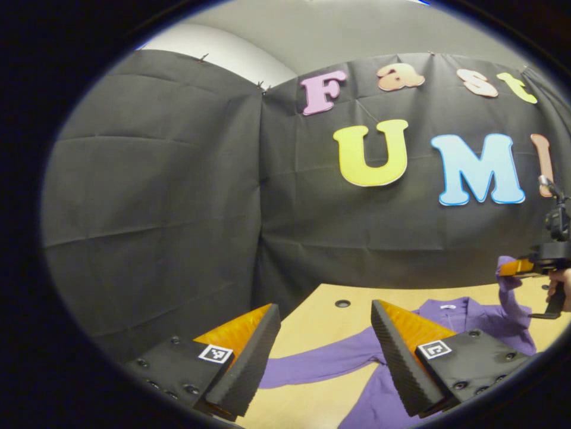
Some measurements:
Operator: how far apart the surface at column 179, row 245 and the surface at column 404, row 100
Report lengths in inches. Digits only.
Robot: 51.3
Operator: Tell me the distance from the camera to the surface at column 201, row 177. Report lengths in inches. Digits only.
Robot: 35.1
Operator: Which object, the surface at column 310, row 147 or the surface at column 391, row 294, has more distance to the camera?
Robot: surface at column 310, row 147
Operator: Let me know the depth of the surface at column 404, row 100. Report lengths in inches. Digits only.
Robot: 24.9
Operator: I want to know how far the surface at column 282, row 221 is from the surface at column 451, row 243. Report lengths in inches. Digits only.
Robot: 33.1
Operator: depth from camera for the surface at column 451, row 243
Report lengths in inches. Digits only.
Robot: 20.4
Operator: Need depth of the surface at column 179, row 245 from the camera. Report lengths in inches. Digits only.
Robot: 29.5
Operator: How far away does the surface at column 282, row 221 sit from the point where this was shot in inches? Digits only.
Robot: 41.1
